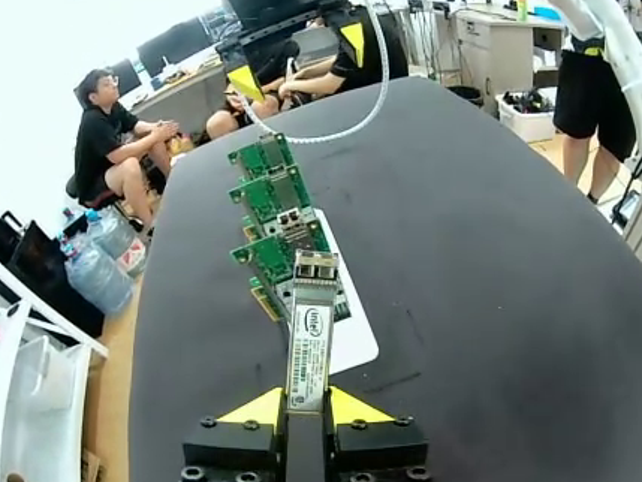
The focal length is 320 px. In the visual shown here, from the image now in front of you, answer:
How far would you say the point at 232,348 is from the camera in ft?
1.071

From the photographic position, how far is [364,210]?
0.423 metres

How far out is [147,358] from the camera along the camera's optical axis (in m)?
0.342

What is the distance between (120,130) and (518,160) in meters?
2.003

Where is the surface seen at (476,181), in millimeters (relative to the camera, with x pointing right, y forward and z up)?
(224, 411, 89)

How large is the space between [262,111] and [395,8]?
1.575m

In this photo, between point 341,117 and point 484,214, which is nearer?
point 484,214

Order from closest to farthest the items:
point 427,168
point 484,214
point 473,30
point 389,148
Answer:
point 484,214 → point 427,168 → point 389,148 → point 473,30

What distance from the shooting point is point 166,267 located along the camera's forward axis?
1.487 feet

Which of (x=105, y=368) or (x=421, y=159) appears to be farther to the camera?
(x=105, y=368)

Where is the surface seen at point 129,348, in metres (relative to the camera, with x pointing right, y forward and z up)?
(-0.971, 1.316, -0.525)

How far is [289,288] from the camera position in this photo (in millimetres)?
234

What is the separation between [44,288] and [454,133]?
181.8cm

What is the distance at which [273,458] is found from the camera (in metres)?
0.065

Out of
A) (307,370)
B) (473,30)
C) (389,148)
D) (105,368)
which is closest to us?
(307,370)

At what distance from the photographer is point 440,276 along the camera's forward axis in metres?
0.326

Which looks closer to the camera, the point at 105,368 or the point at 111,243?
the point at 105,368

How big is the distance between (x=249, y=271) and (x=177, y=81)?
2.273 meters

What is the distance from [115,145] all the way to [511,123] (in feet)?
7.551

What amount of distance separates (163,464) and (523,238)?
48.6 cm

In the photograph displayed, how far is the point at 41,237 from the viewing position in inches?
46.40

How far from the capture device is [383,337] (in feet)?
0.970

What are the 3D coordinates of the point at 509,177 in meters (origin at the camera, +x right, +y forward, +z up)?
(0.279, 0.402, 0.100)
